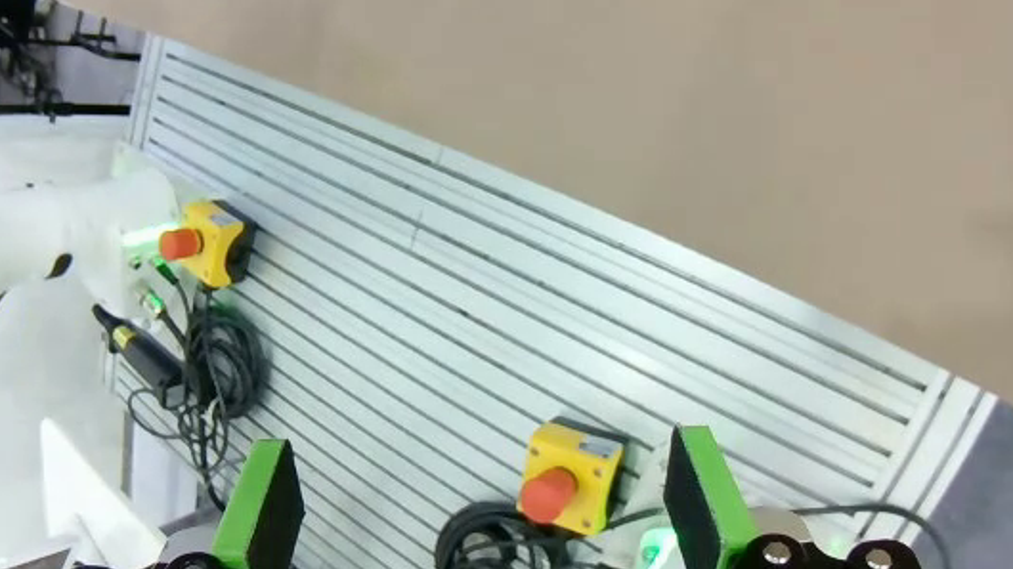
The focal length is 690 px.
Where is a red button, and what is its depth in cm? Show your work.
Pixel: (545, 495)
Edge pixels: (528, 518), (565, 469)
Span in pixels = sqrt((565 - 528)^2 + (518 - 469)^2) = 61 px
Actual span ≈ 4.9 cm
Depth = focal length * actual span / span in pixels = 690 * 4.9 / 61 = 55.4 cm
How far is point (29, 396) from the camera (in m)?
1.366
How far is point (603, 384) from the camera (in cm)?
58.9
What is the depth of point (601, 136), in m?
0.422
